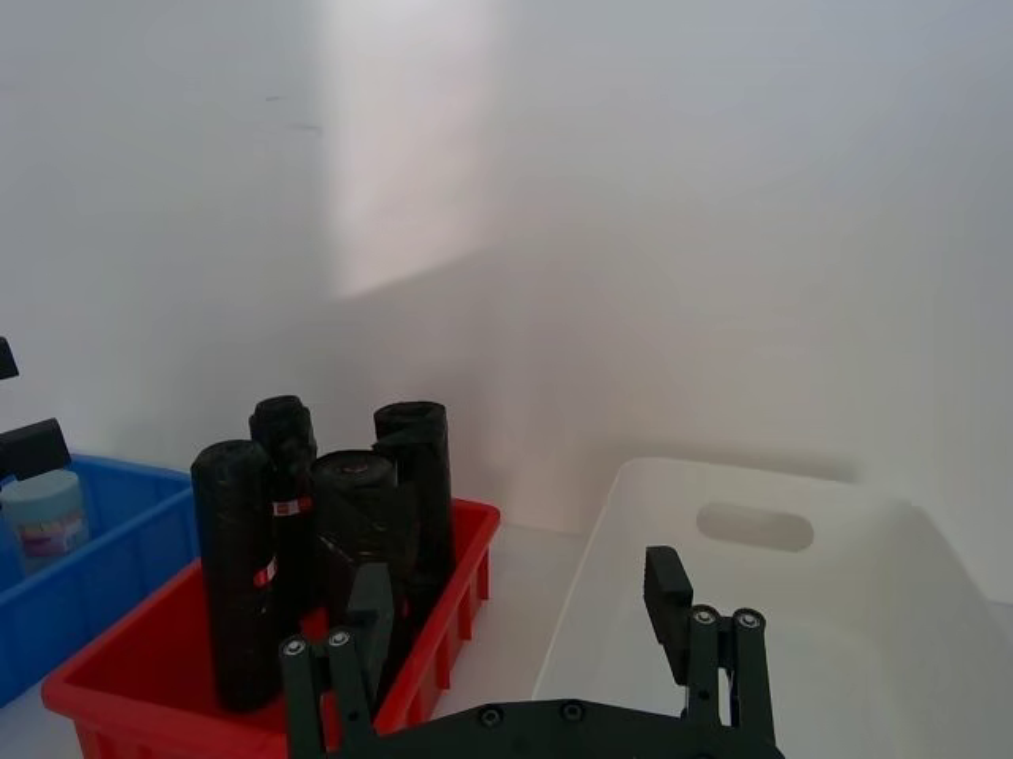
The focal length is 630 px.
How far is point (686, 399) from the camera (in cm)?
50.6
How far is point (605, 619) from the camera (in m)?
0.416
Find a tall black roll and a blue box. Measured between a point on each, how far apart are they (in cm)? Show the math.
Tall black roll: at (230, 470), depth ≈ 33.5 cm
Blue box: at (79, 584), depth ≈ 40.9 cm
Difference across the image ≈ 15.9 cm
Depth difference = 40.9 − 33.5 = 7.4 cm
Total distance = √(difference across the image² + depth difference²) = √(15.9² + 7.4²) = 17.5 cm
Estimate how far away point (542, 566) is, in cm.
52.6
